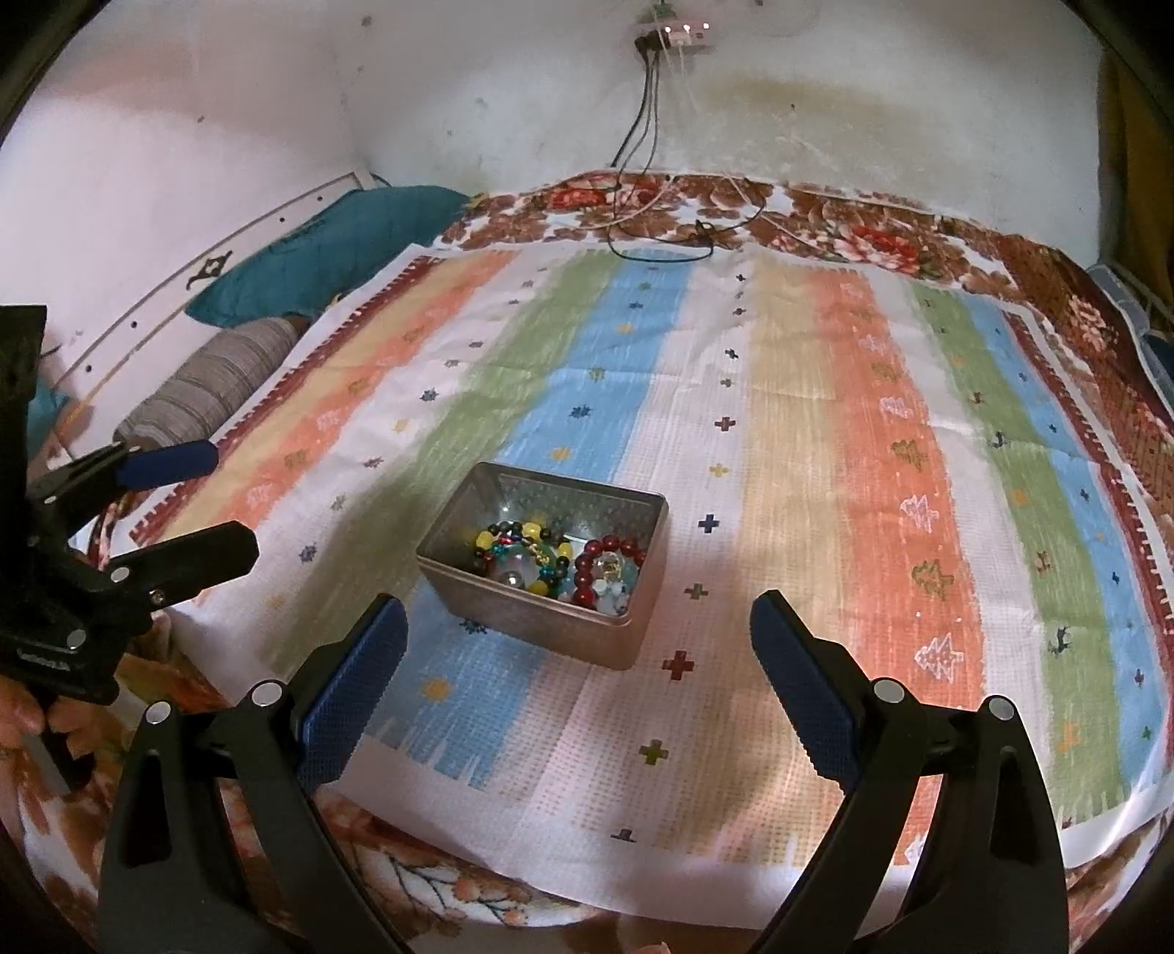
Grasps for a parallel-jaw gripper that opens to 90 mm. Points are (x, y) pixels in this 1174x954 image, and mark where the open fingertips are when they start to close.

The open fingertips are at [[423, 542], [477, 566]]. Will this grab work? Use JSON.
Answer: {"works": true}

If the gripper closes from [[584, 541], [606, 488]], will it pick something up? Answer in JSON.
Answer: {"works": true}

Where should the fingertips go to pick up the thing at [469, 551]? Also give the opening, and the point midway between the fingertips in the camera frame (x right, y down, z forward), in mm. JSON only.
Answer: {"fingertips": [[460, 630], [496, 572]], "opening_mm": 46, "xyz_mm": [-67, 76, 270]}

